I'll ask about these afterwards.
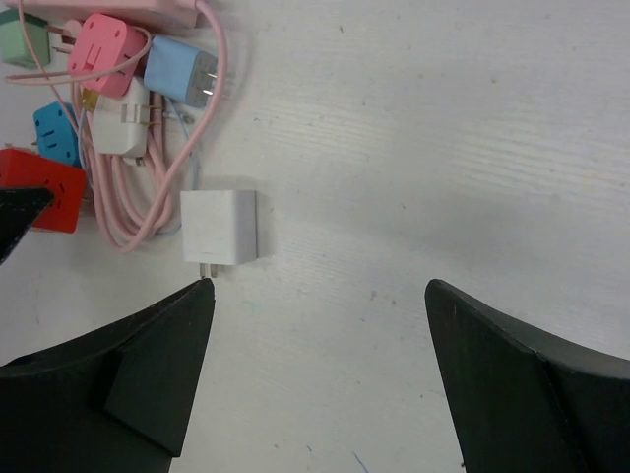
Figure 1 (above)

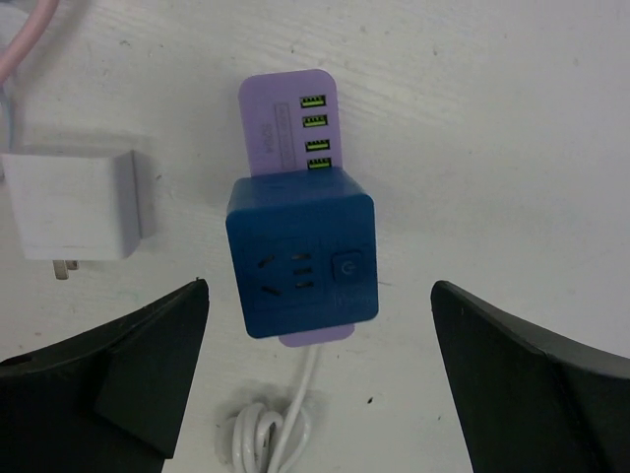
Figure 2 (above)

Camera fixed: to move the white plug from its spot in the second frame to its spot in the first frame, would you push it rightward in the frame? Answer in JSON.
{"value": "yes"}
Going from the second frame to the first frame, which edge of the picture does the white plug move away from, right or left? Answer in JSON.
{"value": "left"}
